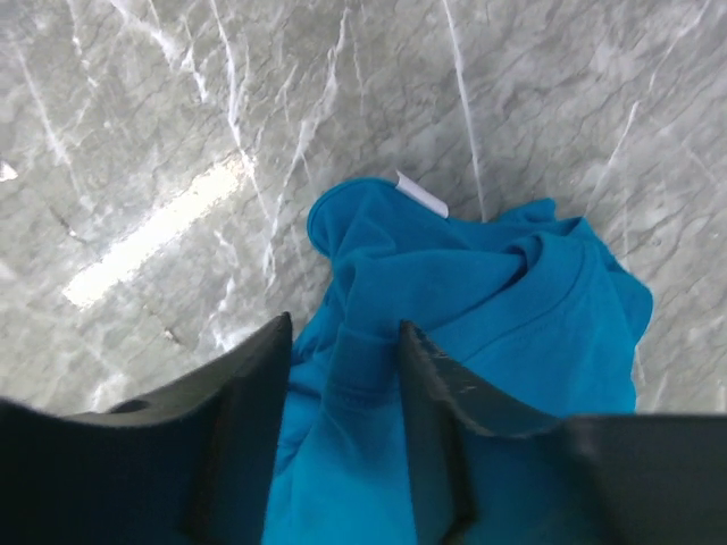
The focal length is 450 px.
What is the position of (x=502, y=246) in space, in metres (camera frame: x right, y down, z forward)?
(0.059, -0.012, 0.187)

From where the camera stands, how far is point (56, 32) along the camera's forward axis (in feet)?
0.607

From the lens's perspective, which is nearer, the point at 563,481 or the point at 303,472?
the point at 563,481

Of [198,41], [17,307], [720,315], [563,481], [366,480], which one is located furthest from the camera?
[720,315]

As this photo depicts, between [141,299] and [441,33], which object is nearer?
[441,33]

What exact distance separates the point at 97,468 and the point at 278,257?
177mm

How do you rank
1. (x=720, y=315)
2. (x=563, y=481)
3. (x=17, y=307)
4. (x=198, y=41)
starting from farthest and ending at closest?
(x=720, y=315) > (x=17, y=307) > (x=198, y=41) > (x=563, y=481)

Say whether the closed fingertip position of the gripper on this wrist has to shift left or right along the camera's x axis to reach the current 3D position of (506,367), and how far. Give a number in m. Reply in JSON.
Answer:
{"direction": "right", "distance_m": 0.057}

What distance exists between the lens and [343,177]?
0.212 m

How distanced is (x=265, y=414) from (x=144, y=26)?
176mm

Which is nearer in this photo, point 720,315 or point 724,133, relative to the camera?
point 724,133

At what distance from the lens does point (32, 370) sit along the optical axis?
0.734ft

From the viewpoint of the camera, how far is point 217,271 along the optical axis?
21.9 centimetres

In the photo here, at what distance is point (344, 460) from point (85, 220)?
0.162 metres

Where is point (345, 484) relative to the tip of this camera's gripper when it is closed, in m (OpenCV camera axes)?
(0.000, 0.055, 0.006)

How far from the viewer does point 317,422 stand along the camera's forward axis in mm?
153

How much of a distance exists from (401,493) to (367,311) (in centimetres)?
6.4

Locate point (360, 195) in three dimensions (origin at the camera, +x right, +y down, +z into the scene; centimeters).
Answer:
(0.0, -3.2, 17.7)

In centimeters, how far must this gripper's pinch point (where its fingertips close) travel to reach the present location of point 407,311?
2.2

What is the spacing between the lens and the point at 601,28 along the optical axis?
0.204 m

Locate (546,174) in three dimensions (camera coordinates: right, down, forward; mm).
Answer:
(92, -50, 220)

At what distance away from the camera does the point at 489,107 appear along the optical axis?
0.686 feet

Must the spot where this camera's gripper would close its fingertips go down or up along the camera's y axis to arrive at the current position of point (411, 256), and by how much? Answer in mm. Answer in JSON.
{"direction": "up", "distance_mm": 24}

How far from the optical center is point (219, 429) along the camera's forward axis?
7.3 centimetres

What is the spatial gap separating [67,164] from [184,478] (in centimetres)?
19.3

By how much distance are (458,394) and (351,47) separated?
16.9 cm

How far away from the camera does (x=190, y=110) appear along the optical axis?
0.649ft
